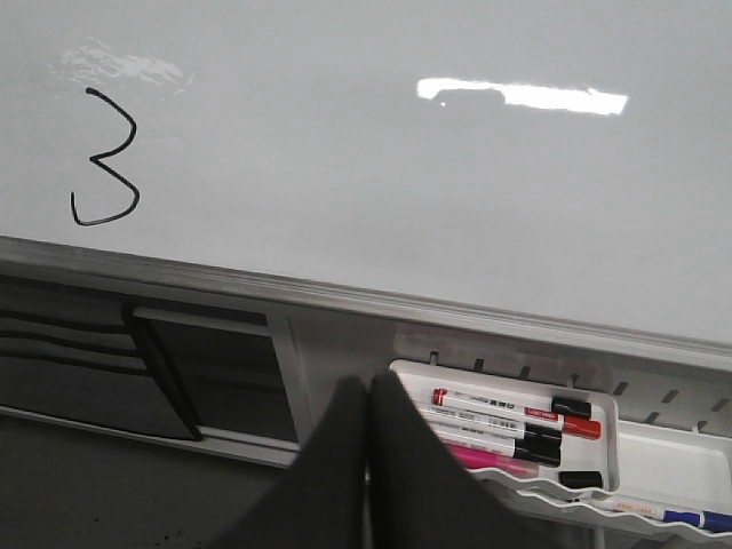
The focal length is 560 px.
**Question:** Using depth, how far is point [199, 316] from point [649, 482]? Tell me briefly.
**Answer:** They're about 42.7cm apart.

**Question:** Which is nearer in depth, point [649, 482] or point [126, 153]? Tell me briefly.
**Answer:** Should be point [126, 153].

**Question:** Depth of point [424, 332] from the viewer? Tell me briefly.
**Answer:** Estimated at 40.7cm.

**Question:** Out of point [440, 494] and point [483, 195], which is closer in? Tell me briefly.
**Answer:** Closer: point [440, 494]

